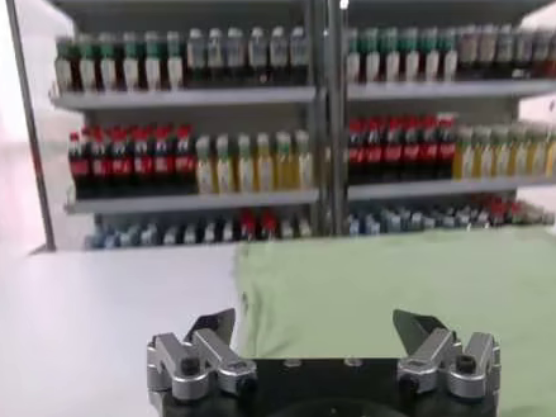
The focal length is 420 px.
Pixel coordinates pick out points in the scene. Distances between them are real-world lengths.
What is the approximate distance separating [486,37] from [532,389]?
46.89 inches

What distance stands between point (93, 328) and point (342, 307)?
25.7cm

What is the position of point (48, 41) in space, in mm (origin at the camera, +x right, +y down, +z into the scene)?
(-755, -550, 1399)

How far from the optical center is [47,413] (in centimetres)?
31.3

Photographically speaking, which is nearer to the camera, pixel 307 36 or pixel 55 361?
pixel 55 361

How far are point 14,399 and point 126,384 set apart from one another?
0.276ft

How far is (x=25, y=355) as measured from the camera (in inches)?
15.07

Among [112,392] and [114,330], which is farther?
[114,330]

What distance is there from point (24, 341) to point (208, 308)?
6.96 inches

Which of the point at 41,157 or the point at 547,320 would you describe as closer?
the point at 547,320

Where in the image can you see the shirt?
(479, 322)

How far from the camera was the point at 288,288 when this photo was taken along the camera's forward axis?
0.495m

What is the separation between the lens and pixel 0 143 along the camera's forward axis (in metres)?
2.034

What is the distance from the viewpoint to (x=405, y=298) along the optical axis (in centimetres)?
45.6

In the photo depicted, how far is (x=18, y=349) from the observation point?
392 millimetres

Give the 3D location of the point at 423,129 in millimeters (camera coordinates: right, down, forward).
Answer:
(439, -235, 1239)

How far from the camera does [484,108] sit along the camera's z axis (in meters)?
1.507

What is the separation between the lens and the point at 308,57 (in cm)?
118.9
